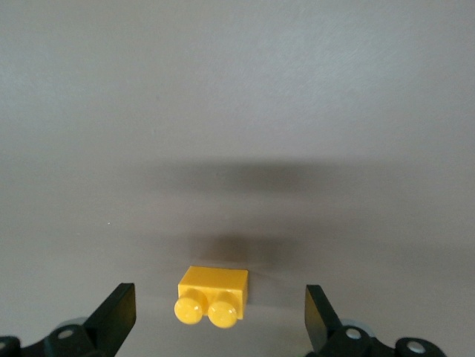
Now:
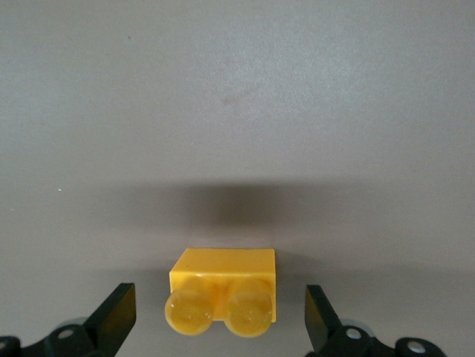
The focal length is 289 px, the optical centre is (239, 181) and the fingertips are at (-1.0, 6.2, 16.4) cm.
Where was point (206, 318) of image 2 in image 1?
[199, 315]
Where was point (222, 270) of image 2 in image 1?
[211, 285]
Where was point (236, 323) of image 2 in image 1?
[216, 319]
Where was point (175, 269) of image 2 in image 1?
[181, 282]
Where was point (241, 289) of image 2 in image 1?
[221, 299]
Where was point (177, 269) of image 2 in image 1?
[183, 282]
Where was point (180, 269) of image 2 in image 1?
[185, 283]
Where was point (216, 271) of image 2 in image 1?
[207, 286]
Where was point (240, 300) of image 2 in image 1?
[219, 305]
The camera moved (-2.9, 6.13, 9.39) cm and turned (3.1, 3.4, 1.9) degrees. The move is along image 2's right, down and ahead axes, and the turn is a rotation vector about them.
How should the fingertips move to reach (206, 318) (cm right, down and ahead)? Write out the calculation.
Same point in image 1: (199, 315)
Lens distortion: small
With the camera's turn undone = (199, 315) rotated by (-3.1, -3.4, -1.9) degrees = (185, 338)
Shift in x = 185 - 206 = -21 px
Pixels from centre = 185 - 239 = -54 px
Depth = (focal length * move right - pixels from centre * move ahead) / shift = (289 * (-2.9) - (-54) * 9.39) / (-21) = (-838.1 - (-507.06)) / (-21) = -331.04 / (-21) = 15.8 cm
Right of the camera = (x - centre x) * depth / focal length = (206 - 239) * 15.8 / 289 = -1.8 cm
Down from the camera = (y - centre y) * depth / focal length = (318 - 181) * 15.8 / 289 = 7.5 cm
From the fingertips = (right, down, depth) - fingertips = (-1.8, 7.5, 15.8) - (-1.0, 6.2, 16.4) = (-0.8, 1.3, -0.6) cm
Between the fingers? maybe
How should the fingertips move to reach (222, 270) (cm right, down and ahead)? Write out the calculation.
Same point in image 1: (211, 285)
Lens distortion: small
With the camera's turn undone = (211, 285) rotated by (-3.1, -3.4, -1.9) degrees = (197, 305)
Shift in y = 305 - 270 = 35 px
Pixels from centre = 305 - 181 = 124 px
Depth = (focal length * move down - pixels from centre * move ahead) / shift = (289 * 6.13 - 124 * 9.39) / 35 = (1771.57 - 1164.36) / 35 = 607.21 / 35 = 17.3 cm
Right of the camera = (x - centre x) * depth / focal length = (222 - 239) * 17.3 / 289 = -1.0 cm
Down from the camera = (y - centre y) * depth / focal length = (270 - 181) * 17.3 / 289 = 5.3 cm
From the fingertips = (right, down, depth) - fingertips = (-1.0, 5.3, 17.3) - (-1.0, 6.2, 16.4) = (0.0, -0.9, 0.9) cm
Between the fingers? maybe
